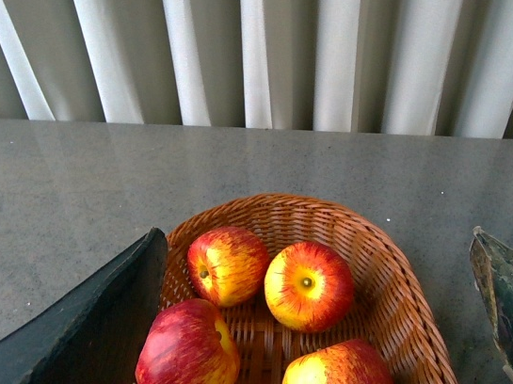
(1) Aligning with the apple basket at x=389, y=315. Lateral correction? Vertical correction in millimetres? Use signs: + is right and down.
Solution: 80, 192
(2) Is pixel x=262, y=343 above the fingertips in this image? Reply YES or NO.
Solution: NO
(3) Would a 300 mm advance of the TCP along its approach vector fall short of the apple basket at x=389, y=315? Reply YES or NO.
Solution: NO
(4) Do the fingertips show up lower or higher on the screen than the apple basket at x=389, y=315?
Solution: higher
